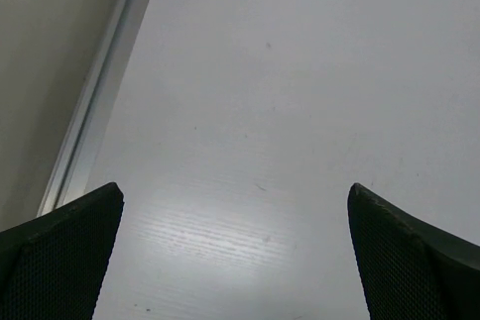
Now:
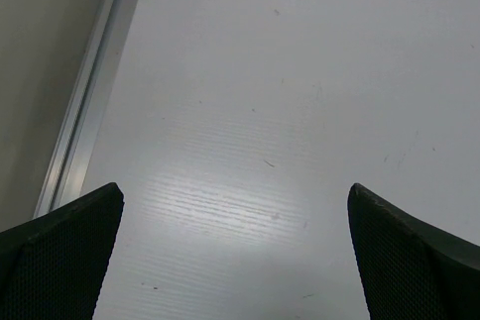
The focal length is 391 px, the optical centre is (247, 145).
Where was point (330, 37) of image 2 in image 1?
[319, 69]
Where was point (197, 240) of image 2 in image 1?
[190, 261]
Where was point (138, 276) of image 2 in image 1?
[131, 298]
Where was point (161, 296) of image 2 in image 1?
[153, 318]
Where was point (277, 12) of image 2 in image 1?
[269, 45]
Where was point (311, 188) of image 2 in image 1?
[301, 212]
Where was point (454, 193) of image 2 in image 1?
[437, 217]
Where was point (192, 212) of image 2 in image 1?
[186, 234]
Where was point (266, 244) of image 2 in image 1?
[257, 266]
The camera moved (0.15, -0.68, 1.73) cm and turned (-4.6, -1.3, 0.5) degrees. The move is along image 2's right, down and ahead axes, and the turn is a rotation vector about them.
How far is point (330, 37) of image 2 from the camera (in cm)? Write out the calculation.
Same point in image 1: (319, 69)
Lens distortion: small
Without the rotation = (319, 69) rotated by (4.6, 1.3, -0.5) degrees = (329, 35)
Parallax in y = 35 - 37 = -2 px, too small to triangulate
Depth by eye ~ 41.7 cm
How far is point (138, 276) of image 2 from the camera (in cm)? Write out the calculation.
Same point in image 1: (131, 298)
Lens distortion: small
Without the rotation = (131, 298) rotated by (4.6, 1.3, -0.5) degrees = (145, 263)
Parallax in y = 263 - 276 = -13 px
Pixels from centre = 263 - 145 = 118 px
Depth = (focal length * move down - pixels from centre * move ahead) / parallax = (391 * (-0.68) - 118 * 1.73) / (-13) = (-265.88 - 204.14) / (-13) = -470.02 / (-13) = 36.2 cm
